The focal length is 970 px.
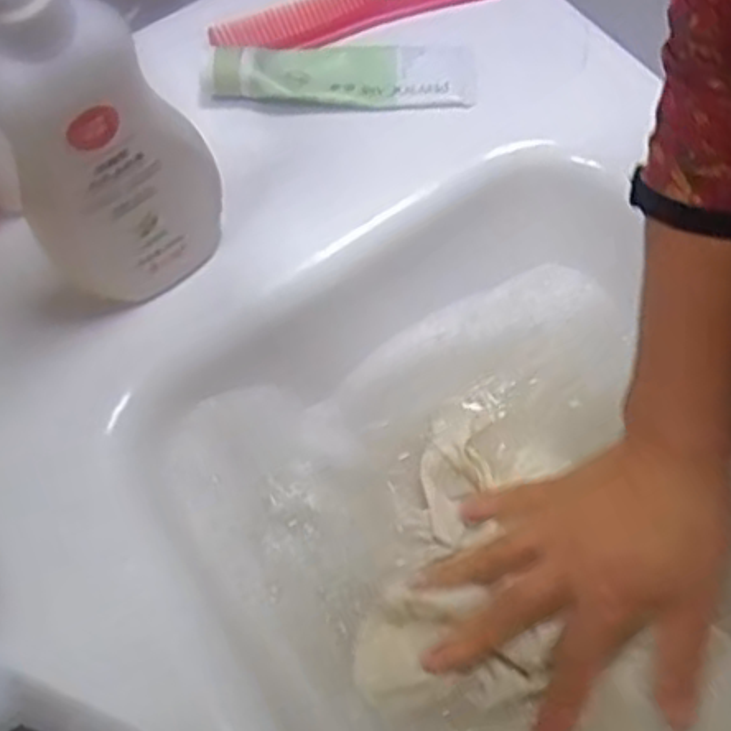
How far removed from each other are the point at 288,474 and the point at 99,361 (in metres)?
0.123

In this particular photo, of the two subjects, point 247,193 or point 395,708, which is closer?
point 395,708

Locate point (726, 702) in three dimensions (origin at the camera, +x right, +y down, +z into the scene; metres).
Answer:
(0.180, 0.165, 0.496)

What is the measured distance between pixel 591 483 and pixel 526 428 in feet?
0.346

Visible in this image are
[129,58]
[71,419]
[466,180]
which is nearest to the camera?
[129,58]

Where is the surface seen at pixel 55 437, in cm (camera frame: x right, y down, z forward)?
(-15.5, 3.4, 50.8)

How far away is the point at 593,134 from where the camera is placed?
0.576 m

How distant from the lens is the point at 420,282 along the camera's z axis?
583 millimetres

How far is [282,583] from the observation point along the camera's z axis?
1.784ft

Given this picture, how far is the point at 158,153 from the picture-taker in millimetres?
467

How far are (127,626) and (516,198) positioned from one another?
12.42 inches

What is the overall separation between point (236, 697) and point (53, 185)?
0.259 meters

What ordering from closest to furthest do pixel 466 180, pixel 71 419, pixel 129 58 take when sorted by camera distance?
pixel 129 58, pixel 71 419, pixel 466 180

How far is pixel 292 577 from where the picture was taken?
0.547m

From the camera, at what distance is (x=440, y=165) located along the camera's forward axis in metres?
0.575

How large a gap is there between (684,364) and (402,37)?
11.88 inches

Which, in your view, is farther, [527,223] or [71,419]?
[527,223]

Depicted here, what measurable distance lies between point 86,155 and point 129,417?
0.492 ft

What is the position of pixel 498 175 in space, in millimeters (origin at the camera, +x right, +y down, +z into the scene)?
(80, -115, 574)

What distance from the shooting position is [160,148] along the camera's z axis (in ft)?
1.525

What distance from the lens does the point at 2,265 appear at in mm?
564

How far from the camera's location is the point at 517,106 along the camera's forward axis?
58.2cm

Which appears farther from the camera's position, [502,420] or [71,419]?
[502,420]
